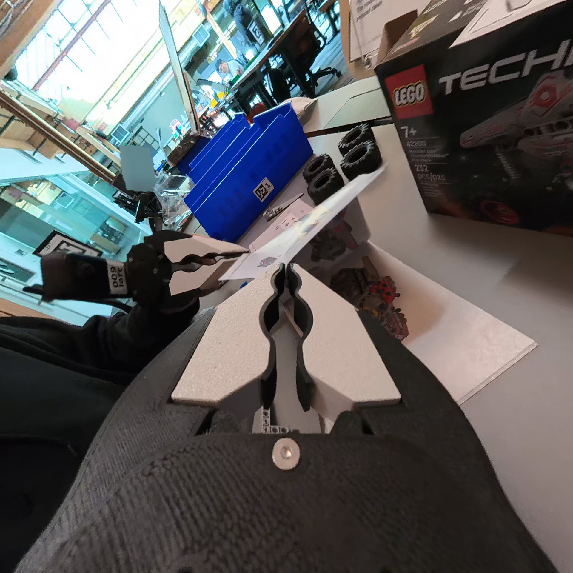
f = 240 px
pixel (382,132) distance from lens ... 38 centimeters.
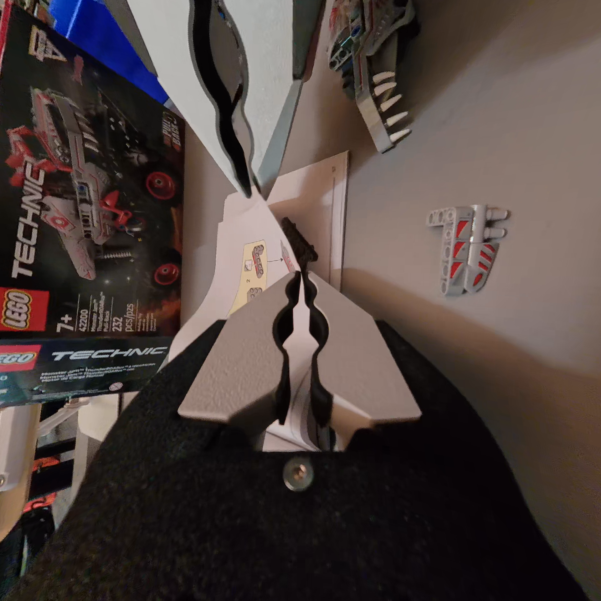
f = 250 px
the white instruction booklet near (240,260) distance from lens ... 22 centimeters.
